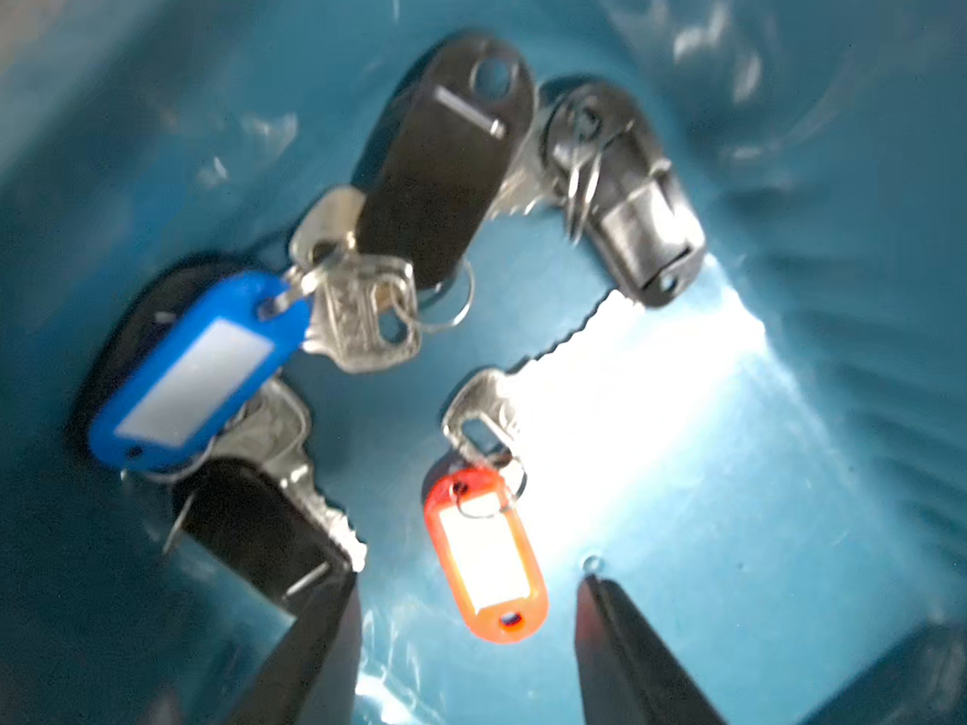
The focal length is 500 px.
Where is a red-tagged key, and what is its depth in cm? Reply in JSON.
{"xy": [487, 558], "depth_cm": 12.0}
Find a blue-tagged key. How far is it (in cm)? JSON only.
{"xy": [202, 370], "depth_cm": 9.4}
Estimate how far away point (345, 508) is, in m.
0.117
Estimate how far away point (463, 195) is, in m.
0.098
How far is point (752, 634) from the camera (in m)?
0.139
